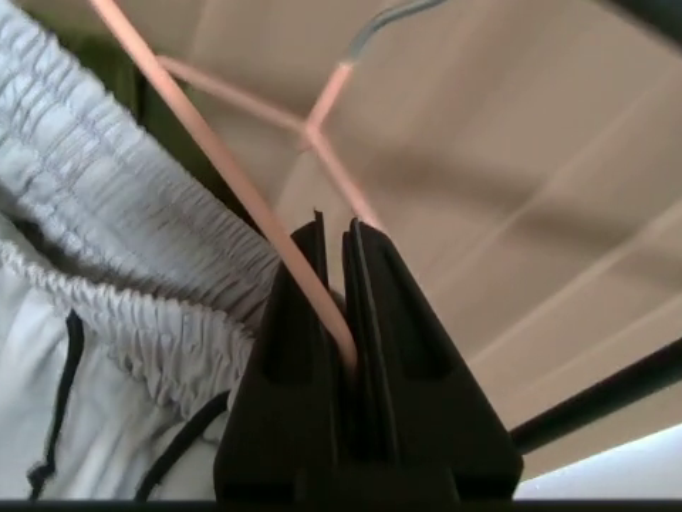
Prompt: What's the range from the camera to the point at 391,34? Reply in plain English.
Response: About 39.5cm from the camera.

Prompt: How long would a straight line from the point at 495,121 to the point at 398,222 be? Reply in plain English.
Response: ~16.6cm

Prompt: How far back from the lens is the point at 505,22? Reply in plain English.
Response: About 39.6cm.

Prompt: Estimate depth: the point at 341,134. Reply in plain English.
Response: Maybe 47.6cm.

